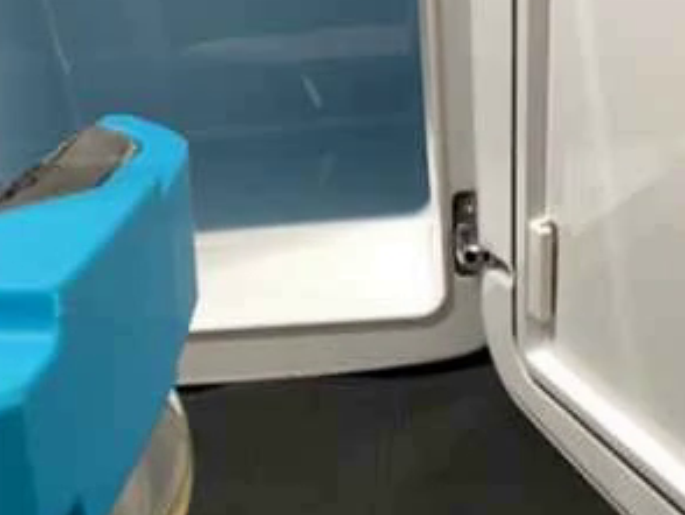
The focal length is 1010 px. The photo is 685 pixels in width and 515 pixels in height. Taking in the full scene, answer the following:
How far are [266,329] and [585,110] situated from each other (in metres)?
0.164

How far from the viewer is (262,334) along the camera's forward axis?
40.5 cm

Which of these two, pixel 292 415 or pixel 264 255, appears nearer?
pixel 292 415

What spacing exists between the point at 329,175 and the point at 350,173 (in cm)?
1.2

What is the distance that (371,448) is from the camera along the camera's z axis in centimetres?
36.8

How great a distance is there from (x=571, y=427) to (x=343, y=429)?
9.0cm

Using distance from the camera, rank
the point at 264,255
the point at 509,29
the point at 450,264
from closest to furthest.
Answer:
the point at 509,29 → the point at 450,264 → the point at 264,255

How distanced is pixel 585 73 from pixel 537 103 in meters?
0.024

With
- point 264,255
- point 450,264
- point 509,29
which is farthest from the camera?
point 264,255

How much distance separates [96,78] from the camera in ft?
1.897

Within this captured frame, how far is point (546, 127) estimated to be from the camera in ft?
1.036

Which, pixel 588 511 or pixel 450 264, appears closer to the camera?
pixel 588 511

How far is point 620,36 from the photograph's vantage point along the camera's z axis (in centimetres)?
27.2

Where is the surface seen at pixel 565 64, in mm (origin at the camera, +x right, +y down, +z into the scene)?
(63, -55, 299)

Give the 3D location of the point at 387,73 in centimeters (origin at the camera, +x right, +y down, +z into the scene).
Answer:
(2.4, -9.8, 56.0)

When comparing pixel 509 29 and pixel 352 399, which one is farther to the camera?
pixel 352 399

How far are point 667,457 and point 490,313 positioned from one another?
9.6 cm

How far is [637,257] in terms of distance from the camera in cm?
28.7

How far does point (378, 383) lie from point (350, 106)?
0.702 feet

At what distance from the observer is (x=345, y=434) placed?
1.238ft

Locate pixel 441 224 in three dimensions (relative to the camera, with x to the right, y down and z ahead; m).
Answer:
(0.037, -0.012, 0.379)

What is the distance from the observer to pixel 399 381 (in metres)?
0.402

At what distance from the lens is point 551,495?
334 mm
